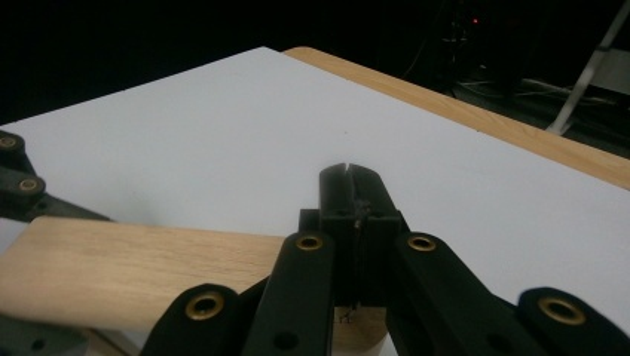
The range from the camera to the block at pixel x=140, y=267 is three inches.
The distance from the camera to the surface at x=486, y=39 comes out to sixty-nine inches.
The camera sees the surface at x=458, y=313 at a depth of two inches.
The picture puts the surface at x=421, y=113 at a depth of sixteen inches.
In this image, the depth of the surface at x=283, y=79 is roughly nineteen inches.
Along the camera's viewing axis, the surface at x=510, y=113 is sixty-two inches out.
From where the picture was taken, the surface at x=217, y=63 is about twenty-one inches away.
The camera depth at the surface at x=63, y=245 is four inches.
